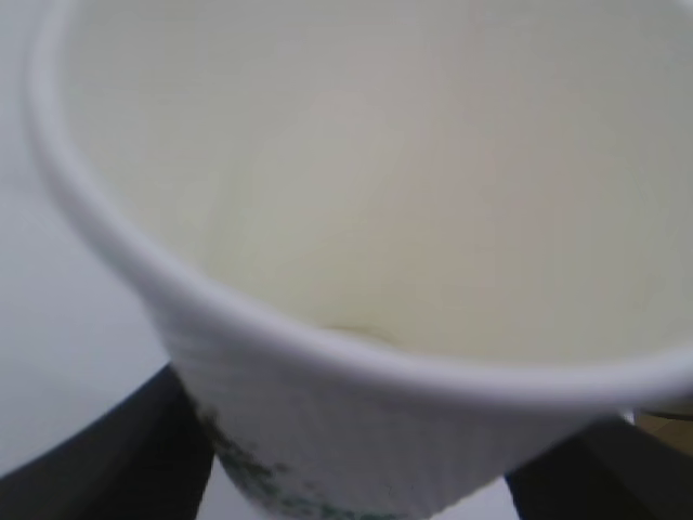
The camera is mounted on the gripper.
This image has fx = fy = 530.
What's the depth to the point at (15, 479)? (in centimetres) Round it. 7cm.
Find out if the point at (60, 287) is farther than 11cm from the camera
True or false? True.
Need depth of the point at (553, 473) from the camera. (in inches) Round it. 3in.
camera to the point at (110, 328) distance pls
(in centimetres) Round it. 24cm.
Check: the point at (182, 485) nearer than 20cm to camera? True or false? True.
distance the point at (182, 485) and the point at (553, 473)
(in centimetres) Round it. 6cm.
